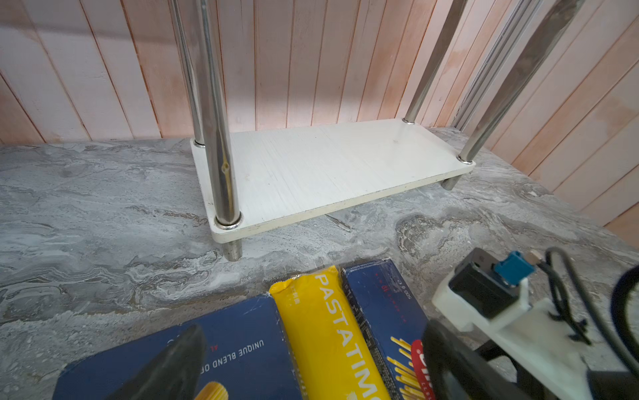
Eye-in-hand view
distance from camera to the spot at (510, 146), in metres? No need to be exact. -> 0.69 m
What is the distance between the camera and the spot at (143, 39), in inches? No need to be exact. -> 15 in
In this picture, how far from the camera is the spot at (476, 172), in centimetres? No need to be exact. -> 57 cm
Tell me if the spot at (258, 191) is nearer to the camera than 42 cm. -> Yes
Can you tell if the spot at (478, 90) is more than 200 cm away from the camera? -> No
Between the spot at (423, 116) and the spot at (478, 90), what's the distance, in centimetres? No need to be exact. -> 18 cm
